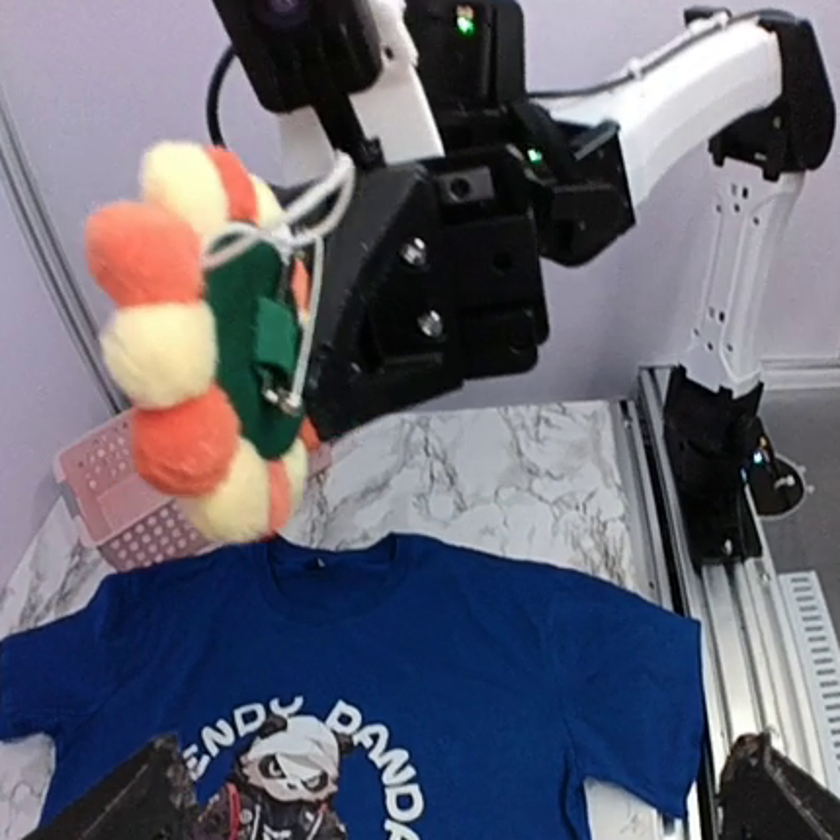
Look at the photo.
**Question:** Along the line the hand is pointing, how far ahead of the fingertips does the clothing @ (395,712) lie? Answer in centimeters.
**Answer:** 29.9 centimeters

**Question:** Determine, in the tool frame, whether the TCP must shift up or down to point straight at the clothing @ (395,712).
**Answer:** down

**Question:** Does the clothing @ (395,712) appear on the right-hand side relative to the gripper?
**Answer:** no

